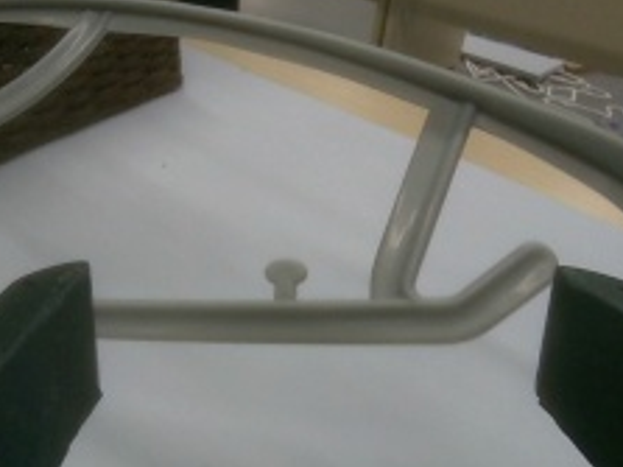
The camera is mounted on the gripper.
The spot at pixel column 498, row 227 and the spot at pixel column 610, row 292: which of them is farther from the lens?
the spot at pixel column 498, row 227
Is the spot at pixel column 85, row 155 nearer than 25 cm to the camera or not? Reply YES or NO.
NO
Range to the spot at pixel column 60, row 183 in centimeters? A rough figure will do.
approx. 39 cm
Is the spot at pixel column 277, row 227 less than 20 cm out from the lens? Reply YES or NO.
NO
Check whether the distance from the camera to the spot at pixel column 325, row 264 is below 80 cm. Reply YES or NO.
YES
